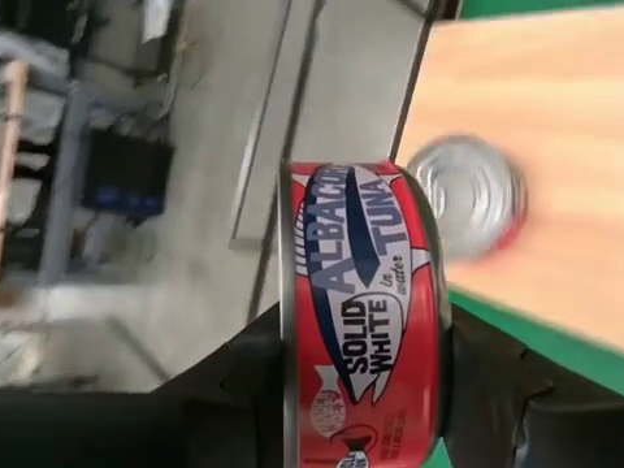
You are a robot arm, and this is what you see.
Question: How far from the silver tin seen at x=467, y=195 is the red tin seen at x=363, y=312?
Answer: 20 cm

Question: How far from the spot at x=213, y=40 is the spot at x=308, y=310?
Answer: 268 cm

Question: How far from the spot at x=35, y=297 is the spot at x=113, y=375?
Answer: 155 cm

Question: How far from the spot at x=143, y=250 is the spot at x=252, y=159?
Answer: 129 cm

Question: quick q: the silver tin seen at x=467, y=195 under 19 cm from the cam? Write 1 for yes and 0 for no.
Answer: 0

